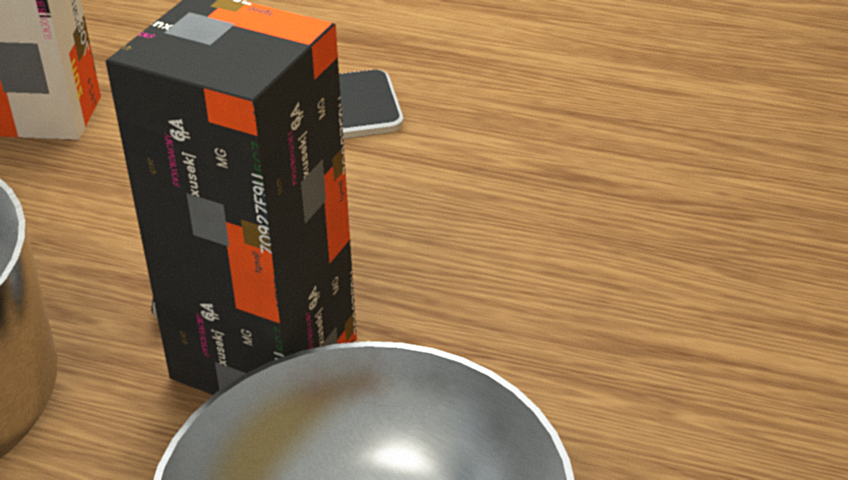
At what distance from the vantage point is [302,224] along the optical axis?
609 mm

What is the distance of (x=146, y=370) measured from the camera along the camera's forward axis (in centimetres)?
69.5

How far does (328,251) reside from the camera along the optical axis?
0.644 metres

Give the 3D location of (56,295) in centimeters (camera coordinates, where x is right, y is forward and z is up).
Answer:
(-21.3, 74.3, -3.2)

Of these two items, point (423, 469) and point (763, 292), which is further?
point (763, 292)

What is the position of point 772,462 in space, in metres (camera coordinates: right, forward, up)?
(0.174, 0.640, -0.111)

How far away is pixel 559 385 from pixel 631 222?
0.483 ft

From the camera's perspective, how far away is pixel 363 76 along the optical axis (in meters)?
0.903

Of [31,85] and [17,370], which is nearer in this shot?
[17,370]

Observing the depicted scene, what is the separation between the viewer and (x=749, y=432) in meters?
0.655

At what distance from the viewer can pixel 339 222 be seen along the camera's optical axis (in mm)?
646

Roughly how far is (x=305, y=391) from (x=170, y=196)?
0.116 metres

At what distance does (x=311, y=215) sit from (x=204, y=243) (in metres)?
0.052

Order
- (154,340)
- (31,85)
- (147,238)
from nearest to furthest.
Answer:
(147,238) → (154,340) → (31,85)

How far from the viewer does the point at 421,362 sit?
627mm

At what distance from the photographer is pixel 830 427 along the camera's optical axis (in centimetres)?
65.7

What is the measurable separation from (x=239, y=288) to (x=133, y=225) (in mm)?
202

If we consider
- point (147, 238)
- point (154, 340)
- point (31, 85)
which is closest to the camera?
point (147, 238)

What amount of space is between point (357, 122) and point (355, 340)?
20.1 centimetres

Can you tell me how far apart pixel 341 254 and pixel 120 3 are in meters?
0.440

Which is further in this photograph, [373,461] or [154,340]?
[154,340]

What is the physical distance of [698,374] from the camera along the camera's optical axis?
687mm

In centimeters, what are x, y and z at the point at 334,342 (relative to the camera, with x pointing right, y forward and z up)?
(-4.8, 68.3, -5.4)
